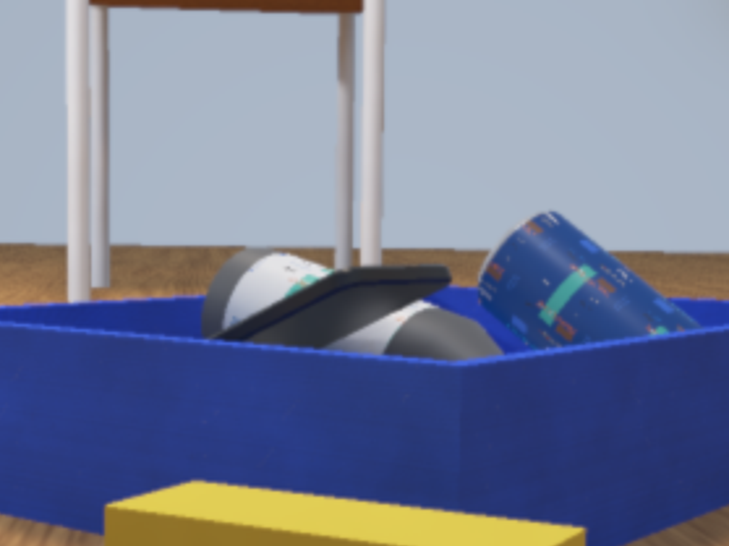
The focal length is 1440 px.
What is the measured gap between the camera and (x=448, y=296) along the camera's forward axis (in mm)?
905

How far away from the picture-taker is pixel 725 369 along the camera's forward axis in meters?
0.591

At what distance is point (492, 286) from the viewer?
766 millimetres

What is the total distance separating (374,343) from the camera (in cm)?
61.8

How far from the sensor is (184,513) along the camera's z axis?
15.32 inches

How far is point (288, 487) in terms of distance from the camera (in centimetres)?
47.5

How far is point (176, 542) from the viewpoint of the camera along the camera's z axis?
387 mm

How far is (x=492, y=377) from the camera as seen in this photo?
447 mm

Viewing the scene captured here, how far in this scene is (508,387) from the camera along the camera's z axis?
1.491ft
